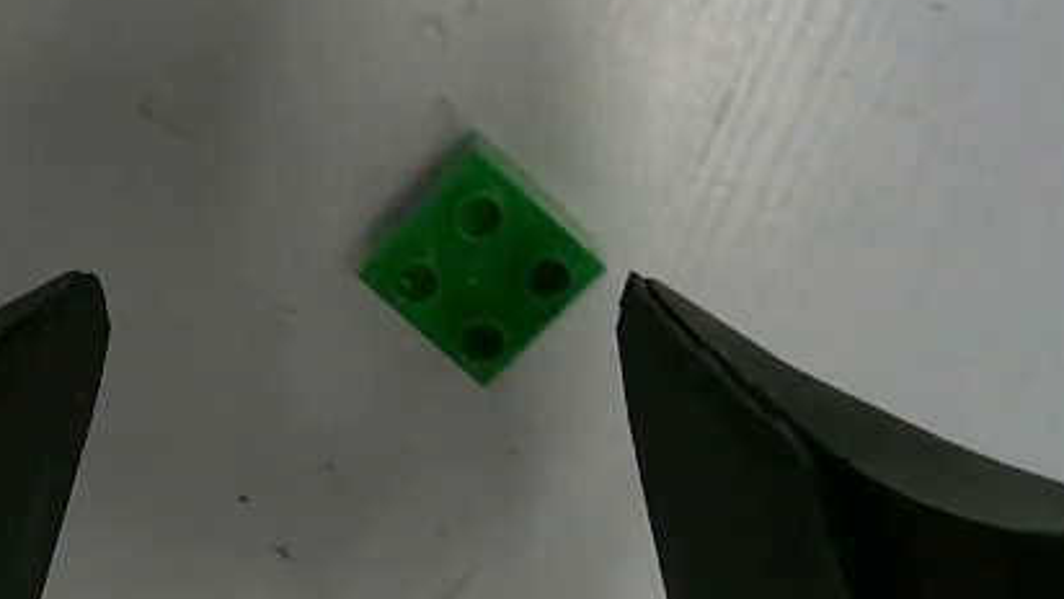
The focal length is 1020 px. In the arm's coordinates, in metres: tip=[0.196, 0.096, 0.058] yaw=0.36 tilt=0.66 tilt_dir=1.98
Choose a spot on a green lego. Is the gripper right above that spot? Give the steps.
Green lego: at (489, 262)
Where the gripper would land: (378, 209)
Error right in the picture ≈ 0.020 m
Error up in the picture ≈ -0.003 m
Picture right, in the arm's axes = (cos(yaw), sin(yaw)) = (cos(0.36), sin(0.36)) = (0.936, 0.352)
Picture up, in the arm's axes = (-sin(yaw), cos(yaw)) = (-0.352, 0.936)
Move = error right × picture right + error up × picture up = 0.020 × (0.936, 0.352) + (-0.003) × (-0.352, 0.936) = (0.020, 0.004) m
Target = tip + move = (0.196, 0.096) + (0.020, 0.004) = (0.216, 0.100) m
Distance to move = √(0.020² + 0.004²) = 0.02040 m
Lined up (within 0.02 m)? 0.02040 ≥ 0.02, so no
